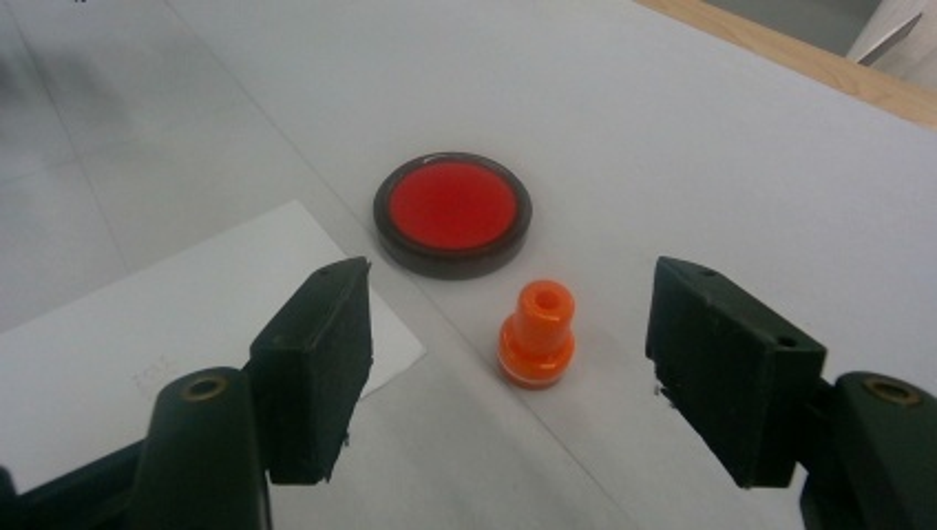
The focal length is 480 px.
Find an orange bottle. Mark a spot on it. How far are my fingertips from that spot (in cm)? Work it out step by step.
Where the fingertips would meet: at (505, 292), depth ≈ 11.2 cm
Orange bottle: at (538, 343), depth ≈ 15.4 cm
Forward = object depth - fingertip depth = 15.4 - 11.2 = 4.2 cm
Right of the fingertips ≈ 1.4 cm
Down from the fingertips ≈ 1.9 cm
Straight-line distance = √(forward² + right² + down²) = √(4.2² + 1.4² + 1.9²) = 4.8 cm
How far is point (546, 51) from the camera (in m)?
0.33
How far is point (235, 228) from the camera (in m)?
0.22
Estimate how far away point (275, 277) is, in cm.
19.9
